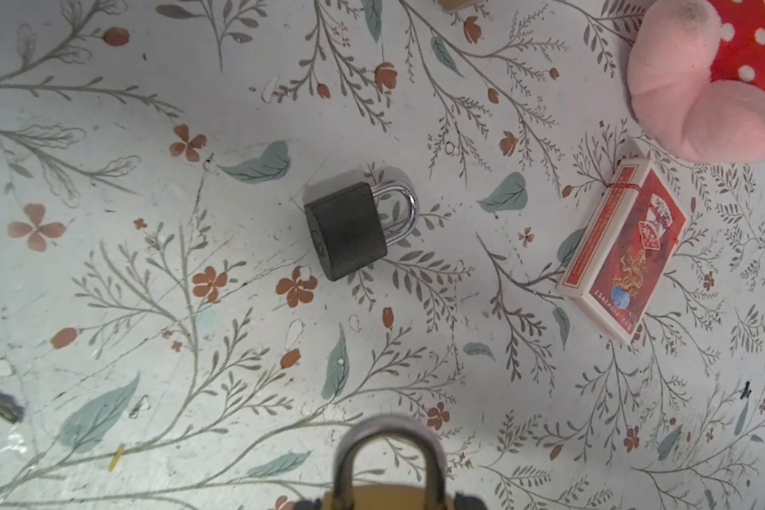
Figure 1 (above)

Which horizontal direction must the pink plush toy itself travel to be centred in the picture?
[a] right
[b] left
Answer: b
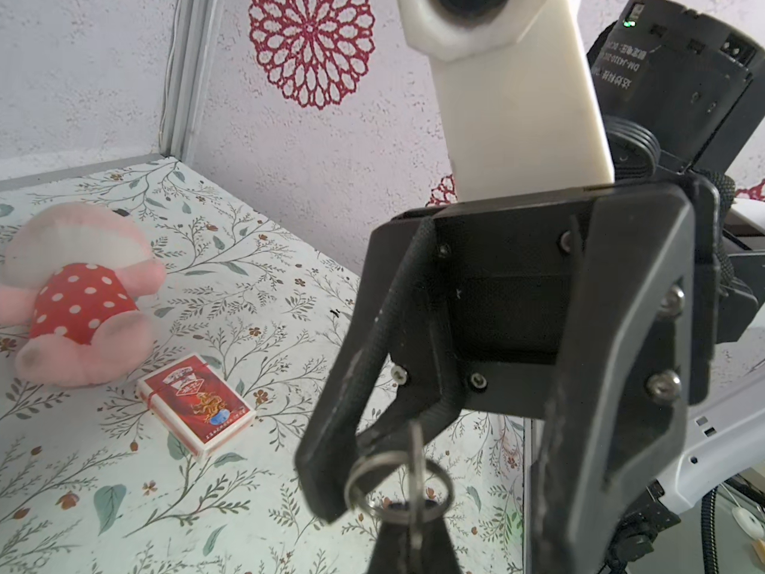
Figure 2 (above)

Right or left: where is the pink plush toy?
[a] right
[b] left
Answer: b
